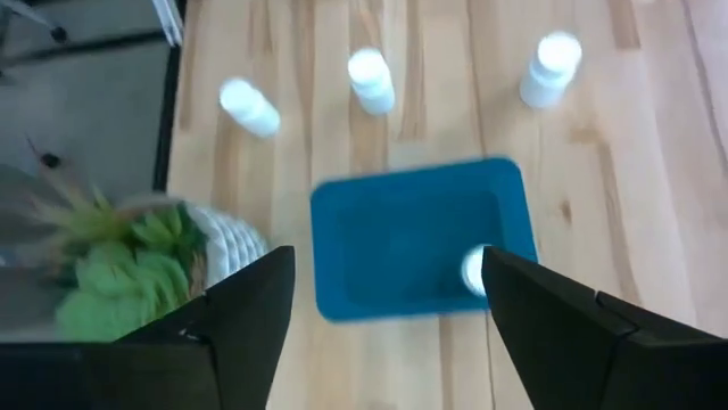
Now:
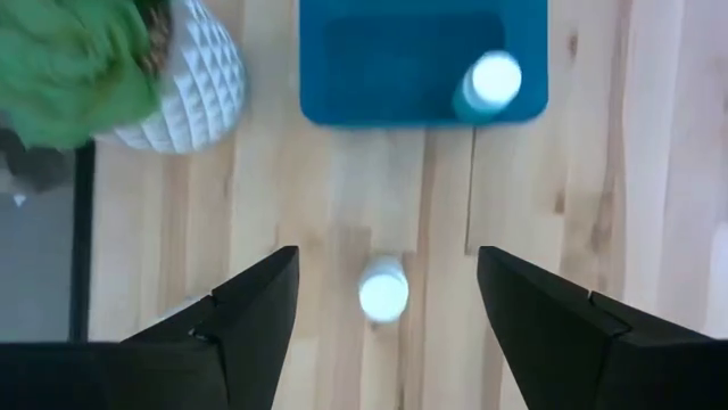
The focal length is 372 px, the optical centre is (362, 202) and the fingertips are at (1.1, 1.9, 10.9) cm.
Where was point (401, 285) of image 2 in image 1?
out of view
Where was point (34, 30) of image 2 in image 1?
[105, 292]
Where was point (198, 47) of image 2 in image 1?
[227, 252]
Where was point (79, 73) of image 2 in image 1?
[135, 317]
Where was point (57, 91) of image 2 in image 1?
[118, 334]
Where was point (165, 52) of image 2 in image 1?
[205, 272]
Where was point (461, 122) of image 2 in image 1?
[473, 305]
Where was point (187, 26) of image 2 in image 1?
[216, 243]
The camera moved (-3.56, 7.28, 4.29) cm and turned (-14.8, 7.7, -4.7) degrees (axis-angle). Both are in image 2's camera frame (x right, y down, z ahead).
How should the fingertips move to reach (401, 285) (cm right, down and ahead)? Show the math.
Same point in image 1: out of view, so can't triangulate
Estimated depth ≈ 27.7 cm
Right of the camera = (x − centre x) × depth / focal length = (401 − 362) × 27.7 / 372 = 2.9 cm
Down from the camera = (y − centre y) × depth / focal length = (285 − 202) × 27.7 / 372 = 6.2 cm
Offset = (right, down, depth) − fingertips = (2.9, 6.2, 27.7) − (1.1, 1.9, 10.9) = (1.8, 4.3, 16.8) cm
Is that point where the fingertips would close? no
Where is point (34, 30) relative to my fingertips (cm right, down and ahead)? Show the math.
Same point in image 1: (105, 292)
Lens distortion: small
Without the rotation = (105, 292) rotated by (14.8, -7.7, 4.7) degrees = (27, 173)
Shift in y = 173 − 30 = 143 px
Pixels from centre = 173 − 202 = -29 px
Depth = (focal length × move down − pixels from centre × move ahead) / shift = (372 × 7.28 − (-29) × 4.29) / 143 = (2708.16 − (-124.41)) / 143 = 2832.57 / 143 = 19.8 cm
Right of the camera ≈ -17.7 cm
Down from the camera ≈ -9.3 cm
Offset = (right, down, depth) − fingertips = (-17.7, -9.3, 19.8) − (1.1, 1.9, 10.9) = (-18.8, -11.2, 8.9) cm
Is that point where the fingertips would close? no
